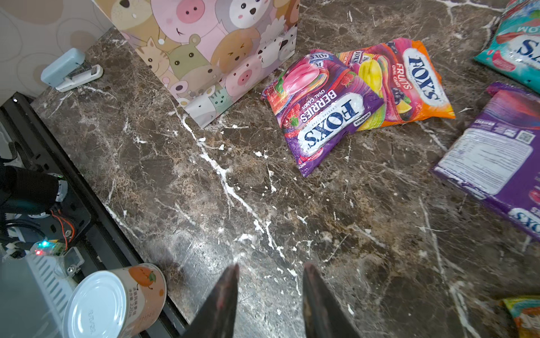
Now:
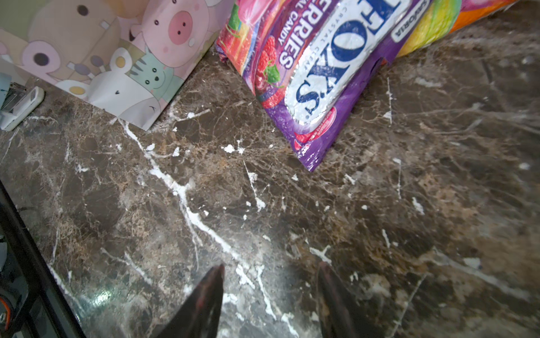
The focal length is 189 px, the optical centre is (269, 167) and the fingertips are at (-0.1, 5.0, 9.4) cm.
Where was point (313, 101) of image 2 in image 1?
[312, 141]
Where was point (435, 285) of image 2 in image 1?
[351, 239]
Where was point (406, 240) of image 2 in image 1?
[343, 218]
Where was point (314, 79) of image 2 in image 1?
[315, 132]
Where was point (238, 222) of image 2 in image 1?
[258, 197]
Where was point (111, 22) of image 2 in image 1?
[217, 75]
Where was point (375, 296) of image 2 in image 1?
[324, 241]
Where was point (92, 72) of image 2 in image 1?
[195, 95]
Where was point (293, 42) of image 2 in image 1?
[309, 111]
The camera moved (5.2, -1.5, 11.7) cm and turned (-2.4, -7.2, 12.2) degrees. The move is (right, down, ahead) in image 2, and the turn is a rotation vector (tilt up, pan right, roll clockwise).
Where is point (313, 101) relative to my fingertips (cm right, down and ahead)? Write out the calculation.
Match in image 1: (312, 141)
Lens distortion: small
Without the rotation = (312, 141) rotated by (2.4, 7.2, -12.2) degrees = (330, 120)
Disparity in y = 120 - 101 = 19 px
Pixels from centre = 120 - 167 = -47 px
Depth = (focal length * move down - pixels from centre * move ahead) / disparity = (189 * (-1.5) - (-47) * 11.7) / 19 = (-283.5 - (-549.9)) / 19 = 266.4 / 19 = 14.0 cm
Right of the camera ≈ 3.2 cm
Down from the camera ≈ -4.6 cm
From the fingertips = (right, down, depth) - fingertips = (3.2, -4.6, 14.0) - (-0.1, 5.0, 9.4) = (3.3, -9.6, 4.6) cm
Between the fingers? no
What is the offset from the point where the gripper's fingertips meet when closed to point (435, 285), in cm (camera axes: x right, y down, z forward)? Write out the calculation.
Match in image 1: (351, 239)
Lens distortion: small
Without the rotation = (351, 239) rotated by (2.4, 7.2, -12.2) degrees = (393, 212)
Disparity in y = 212 - 285 = -73 px
Pixels from centre = 212 - 167 = 45 px
Depth = (focal length * move down - pixels from centre * move ahead) / disparity = (189 * (-1.5) - 45 * 11.7) / (-73) = (-283.5 - 526.5) / (-73) = -810 / (-73) = 11.1 cm
Right of the camera ≈ 9.8 cm
Down from the camera ≈ 6.5 cm
From the fingertips = (right, down, depth) - fingertips = (9.8, 6.5, 11.1) - (-0.1, 5.0, 9.4) = (9.9, 1.5, 1.7) cm
Between the fingers? no
